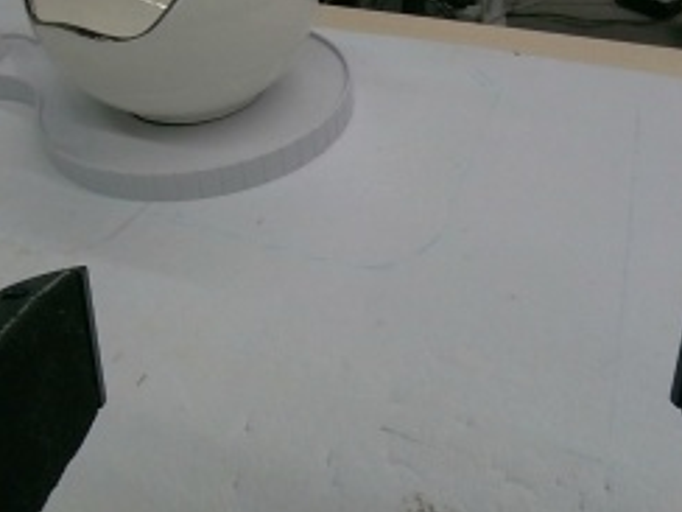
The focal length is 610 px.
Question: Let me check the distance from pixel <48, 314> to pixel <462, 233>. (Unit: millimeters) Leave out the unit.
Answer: 198

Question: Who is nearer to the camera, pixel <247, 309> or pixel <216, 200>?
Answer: pixel <247, 309>

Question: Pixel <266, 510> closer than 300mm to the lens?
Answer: Yes

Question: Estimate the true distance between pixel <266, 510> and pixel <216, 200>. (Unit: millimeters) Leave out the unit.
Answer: 147

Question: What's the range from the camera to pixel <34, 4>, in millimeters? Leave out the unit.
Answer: 266

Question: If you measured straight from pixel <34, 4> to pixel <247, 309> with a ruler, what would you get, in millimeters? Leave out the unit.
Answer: 171

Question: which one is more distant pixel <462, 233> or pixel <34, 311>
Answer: pixel <462, 233>

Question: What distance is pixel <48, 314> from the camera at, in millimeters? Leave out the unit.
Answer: 77

